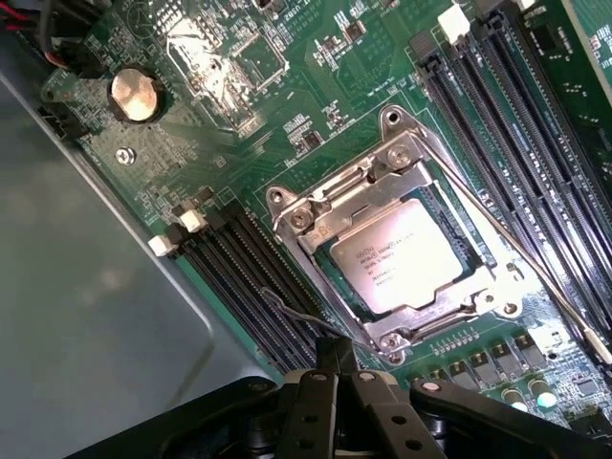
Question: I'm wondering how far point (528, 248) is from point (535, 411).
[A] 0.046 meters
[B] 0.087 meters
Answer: B

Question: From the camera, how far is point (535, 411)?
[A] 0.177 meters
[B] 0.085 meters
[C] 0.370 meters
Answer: A

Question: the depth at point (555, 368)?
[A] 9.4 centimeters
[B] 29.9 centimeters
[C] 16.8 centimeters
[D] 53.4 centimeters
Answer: C

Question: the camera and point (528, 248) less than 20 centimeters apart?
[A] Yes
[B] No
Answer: A

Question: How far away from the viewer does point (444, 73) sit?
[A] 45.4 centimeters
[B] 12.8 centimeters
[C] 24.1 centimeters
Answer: B

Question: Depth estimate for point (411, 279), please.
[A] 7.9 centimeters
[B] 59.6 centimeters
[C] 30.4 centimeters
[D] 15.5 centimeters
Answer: D

